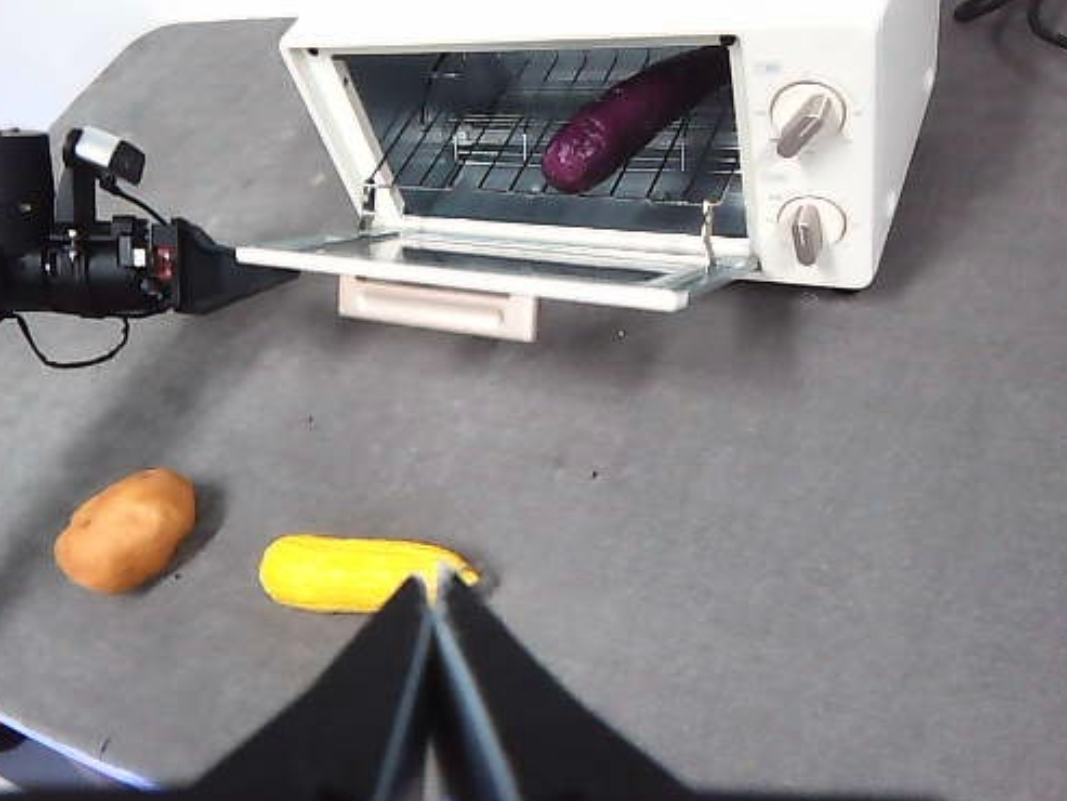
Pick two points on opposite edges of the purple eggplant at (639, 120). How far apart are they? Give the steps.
Actual size: about 3.9 cm
Endpoints: (613, 87), (654, 138)
Apparent size = sqrt((654 - 613)^2 + (138 - 87)^2) = 65 px
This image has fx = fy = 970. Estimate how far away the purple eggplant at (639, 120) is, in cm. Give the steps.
Distance from the camera = focal length * actual size / apparent size = 970 * 3.9 / 65 = 58.2 cm
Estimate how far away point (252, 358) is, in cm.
74.5
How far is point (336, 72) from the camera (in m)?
0.628
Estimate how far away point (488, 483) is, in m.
0.605
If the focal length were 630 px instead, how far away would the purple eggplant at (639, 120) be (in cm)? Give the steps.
Distance from the camera = focal length * actual size / apparent size = 630 * 3.9 / 65 = 37.8 cm
